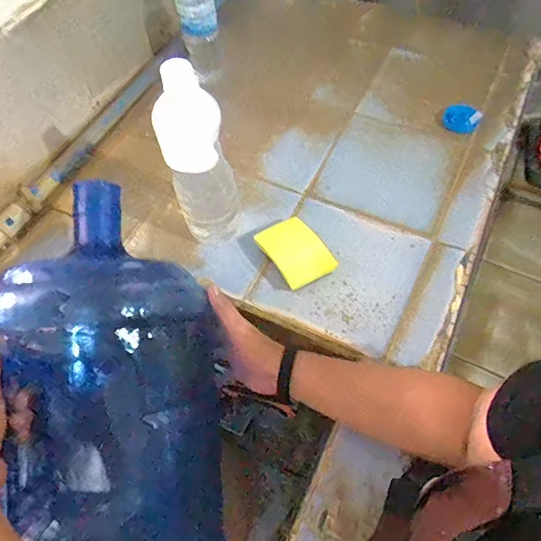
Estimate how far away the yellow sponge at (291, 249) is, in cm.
59.9
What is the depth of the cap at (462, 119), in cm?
72.4
